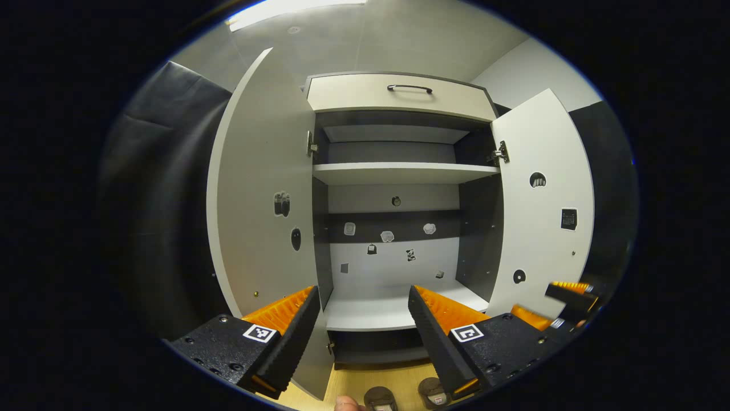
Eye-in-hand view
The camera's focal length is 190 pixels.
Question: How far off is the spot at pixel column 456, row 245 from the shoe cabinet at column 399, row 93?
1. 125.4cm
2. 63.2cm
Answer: 2

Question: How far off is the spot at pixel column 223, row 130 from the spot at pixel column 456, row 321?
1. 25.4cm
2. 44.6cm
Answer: 1

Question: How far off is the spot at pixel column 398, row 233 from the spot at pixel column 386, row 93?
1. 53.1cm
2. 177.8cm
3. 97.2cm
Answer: 1

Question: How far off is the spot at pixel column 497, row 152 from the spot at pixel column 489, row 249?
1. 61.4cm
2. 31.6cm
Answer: 2

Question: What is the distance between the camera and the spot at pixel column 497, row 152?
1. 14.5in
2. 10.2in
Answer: 1

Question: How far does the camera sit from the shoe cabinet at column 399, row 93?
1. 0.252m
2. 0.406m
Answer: 2

